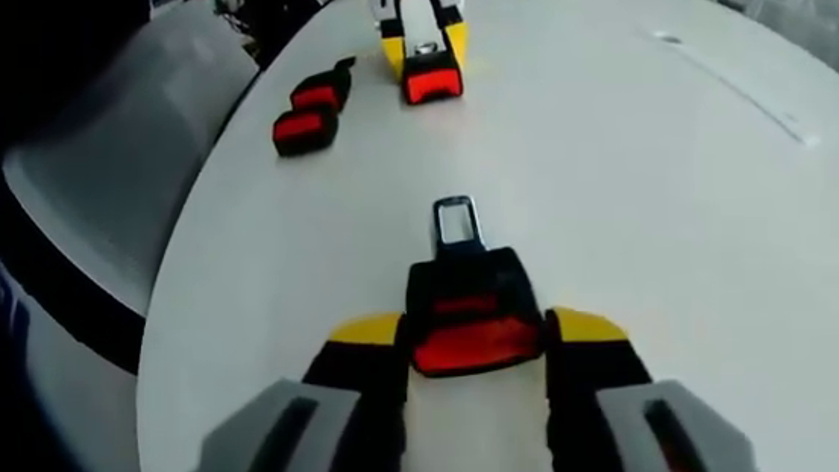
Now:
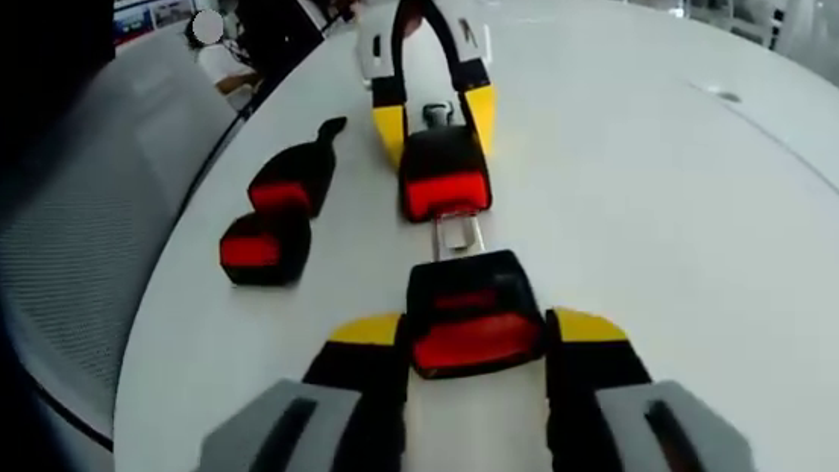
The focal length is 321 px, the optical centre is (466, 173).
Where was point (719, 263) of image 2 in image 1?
[629, 130]
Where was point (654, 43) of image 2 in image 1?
[619, 0]
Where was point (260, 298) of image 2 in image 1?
[301, 162]
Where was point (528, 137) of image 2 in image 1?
[495, 61]
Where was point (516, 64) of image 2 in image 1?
[493, 16]
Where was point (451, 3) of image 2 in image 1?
out of view
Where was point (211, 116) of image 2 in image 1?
[235, 68]
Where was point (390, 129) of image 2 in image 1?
[394, 52]
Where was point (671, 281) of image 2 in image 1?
[587, 135]
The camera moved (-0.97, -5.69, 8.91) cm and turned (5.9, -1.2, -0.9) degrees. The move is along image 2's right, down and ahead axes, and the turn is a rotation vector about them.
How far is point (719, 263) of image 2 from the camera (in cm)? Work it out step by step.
In image 1: (629, 130)
Lens distortion: too large to triangulate
Estimated depth: about 12.9 cm
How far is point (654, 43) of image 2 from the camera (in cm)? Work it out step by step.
In image 1: (619, 0)
Lens distortion: too large to triangulate
Estimated depth: about 47.7 cm
